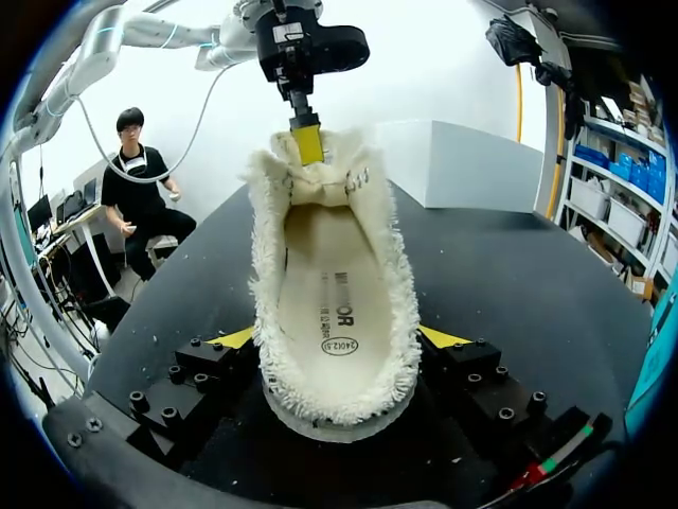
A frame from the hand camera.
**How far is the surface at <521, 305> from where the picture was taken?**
13.8 cm

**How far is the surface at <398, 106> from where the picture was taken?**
118.9 cm

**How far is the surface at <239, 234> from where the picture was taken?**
26.1 cm

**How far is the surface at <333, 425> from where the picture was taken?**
6.4 cm

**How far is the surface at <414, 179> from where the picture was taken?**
36.0 cm

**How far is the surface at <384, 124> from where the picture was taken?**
48.9 cm

